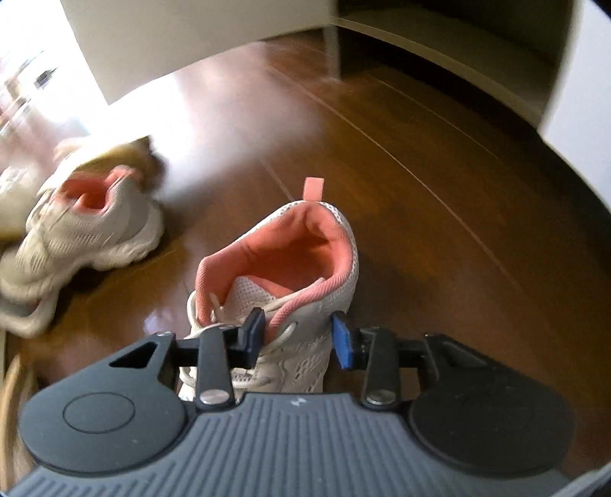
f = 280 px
- nearer the camera? the surface at column 164, row 41 or the surface at column 213, row 102
- the surface at column 164, row 41
- nearer the camera? the surface at column 186, row 276 or the surface at column 524, row 323
- the surface at column 524, row 323
- nearer the camera? the surface at column 62, row 231 or the surface at column 289, row 325
- the surface at column 289, row 325
- How far does the camera sit from the surface at column 111, row 333?
- about 270mm
- What's the spatial distance between the surface at column 164, row 41 and the surface at column 62, row 231?
- about 296mm
